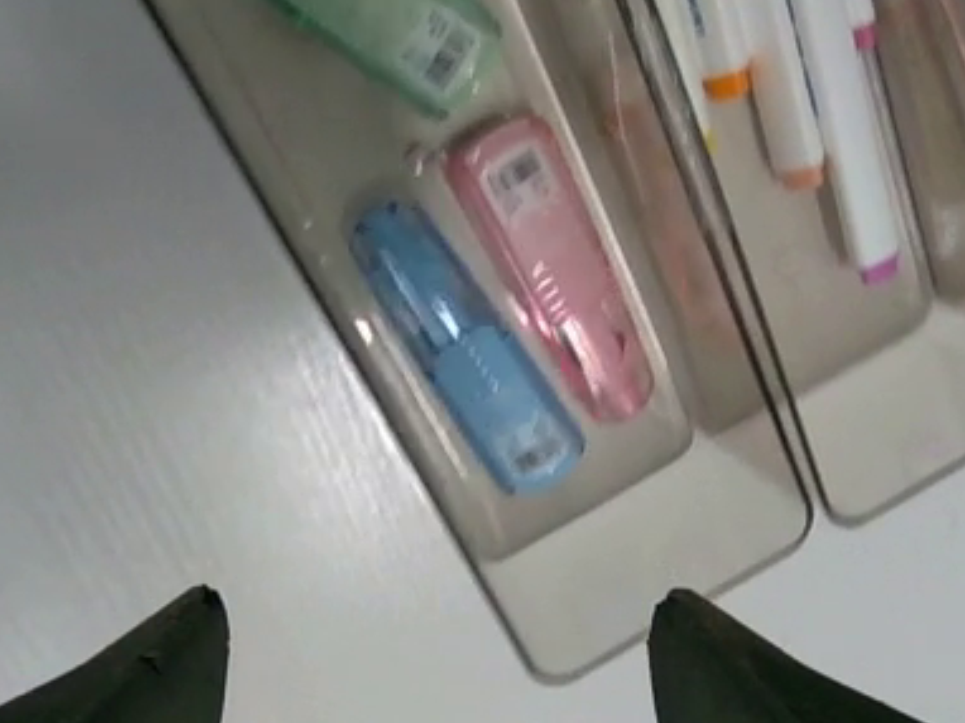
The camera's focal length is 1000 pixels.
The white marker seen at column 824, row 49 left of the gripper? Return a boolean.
false
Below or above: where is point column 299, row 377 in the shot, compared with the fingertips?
In the shot, point column 299, row 377 is above the fingertips.
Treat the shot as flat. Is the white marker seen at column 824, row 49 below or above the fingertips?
In the shot, the white marker seen at column 824, row 49 is above the fingertips.
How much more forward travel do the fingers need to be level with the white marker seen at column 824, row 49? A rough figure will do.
15 centimeters along the approach axis.
